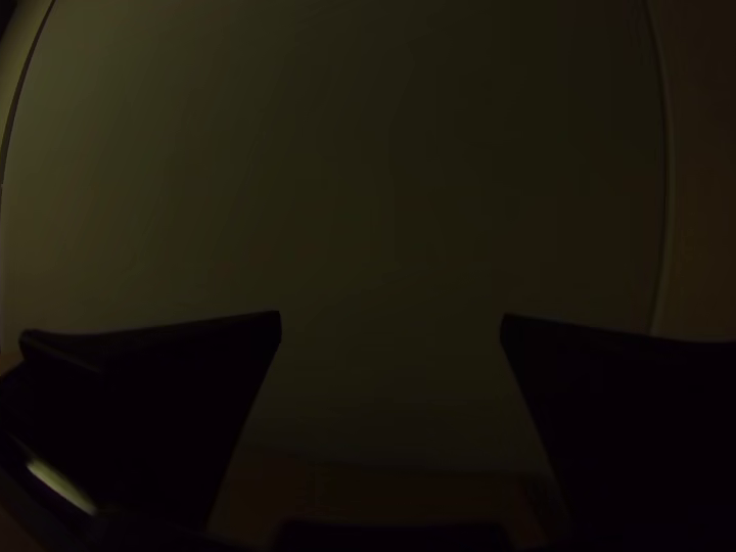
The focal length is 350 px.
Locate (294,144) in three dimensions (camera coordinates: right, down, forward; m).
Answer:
(-0.126, -0.219, 0.556)

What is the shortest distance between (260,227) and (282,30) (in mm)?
381

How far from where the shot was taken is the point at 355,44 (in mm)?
524

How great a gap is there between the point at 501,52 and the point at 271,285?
58.0 centimetres

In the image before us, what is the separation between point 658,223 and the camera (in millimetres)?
511

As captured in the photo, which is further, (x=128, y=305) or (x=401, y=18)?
(x=128, y=305)

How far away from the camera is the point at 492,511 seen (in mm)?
455

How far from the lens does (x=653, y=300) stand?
1.733ft

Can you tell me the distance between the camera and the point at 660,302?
0.518 metres

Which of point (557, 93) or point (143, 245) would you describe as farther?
point (143, 245)

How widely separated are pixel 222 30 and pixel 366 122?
0.386 metres

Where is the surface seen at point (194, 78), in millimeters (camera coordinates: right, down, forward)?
(-356, -380, 557)

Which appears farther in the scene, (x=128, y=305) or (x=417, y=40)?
(x=128, y=305)

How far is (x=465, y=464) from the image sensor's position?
23.28 inches

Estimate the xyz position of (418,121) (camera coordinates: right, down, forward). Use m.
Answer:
(0.081, -0.252, 0.531)

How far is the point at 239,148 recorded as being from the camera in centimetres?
56.7

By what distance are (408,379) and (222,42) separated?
0.734 m

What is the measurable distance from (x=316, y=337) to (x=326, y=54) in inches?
19.60

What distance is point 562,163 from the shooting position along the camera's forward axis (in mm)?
514

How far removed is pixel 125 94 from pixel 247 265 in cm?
50.7

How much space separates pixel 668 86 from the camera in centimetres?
45.8
